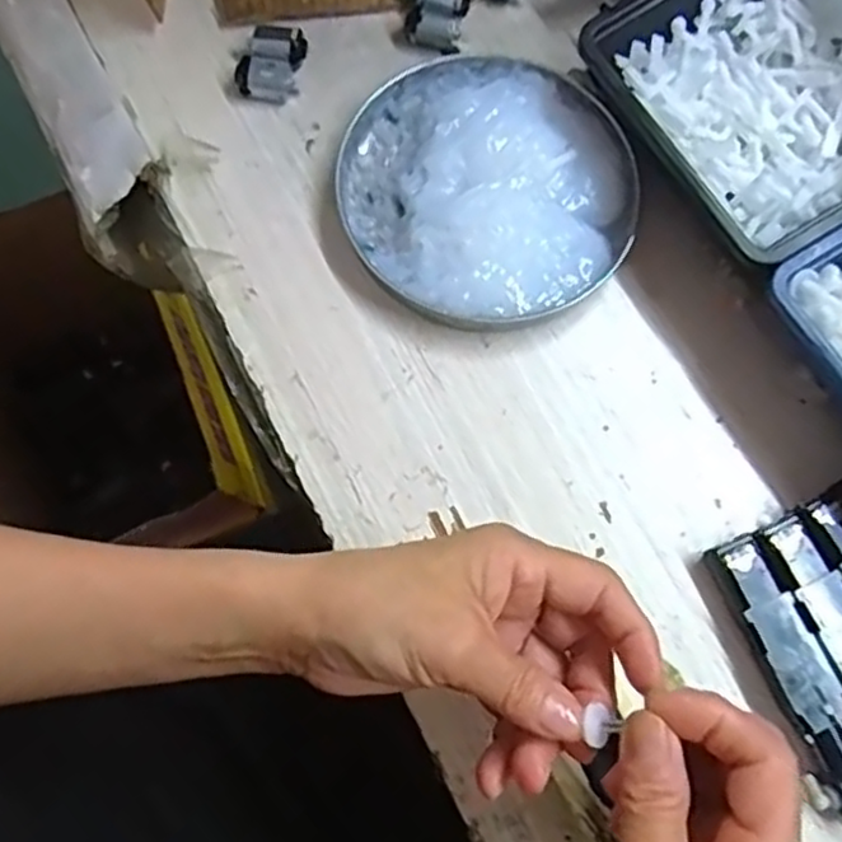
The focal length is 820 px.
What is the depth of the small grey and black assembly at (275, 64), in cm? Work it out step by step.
Opposite edges: (282, 26), (263, 101)
Actual size ≈ 4.0 cm
Apparent size = √((282 - 263)² + (101 - 26)²) = 77 px
Distance = focal length × actual size / apparent size = 820 × 4.0 / 77 = 42.6 cm
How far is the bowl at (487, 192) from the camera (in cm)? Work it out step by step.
Opposite edges: (334, 192), (639, 192)
Actual size ≈ 14.9 cm
Apparent size = 639 - 334 = 305 px
Distance = focal length × actual size / apparent size = 820 × 14.9 / 305 = 40.1 cm
